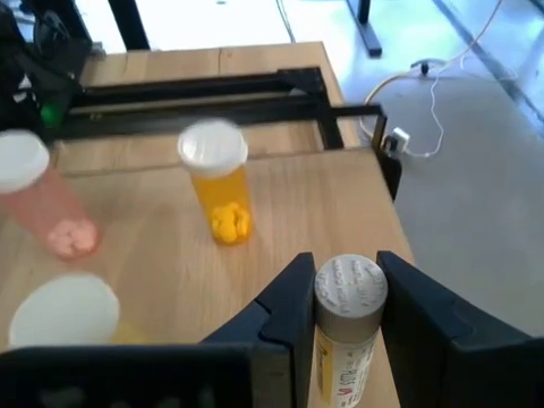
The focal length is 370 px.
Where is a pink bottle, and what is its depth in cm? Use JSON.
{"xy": [5, 166], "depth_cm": 13.5}
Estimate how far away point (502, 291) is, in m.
1.263
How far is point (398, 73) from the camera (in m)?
2.034
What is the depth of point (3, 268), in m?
0.333
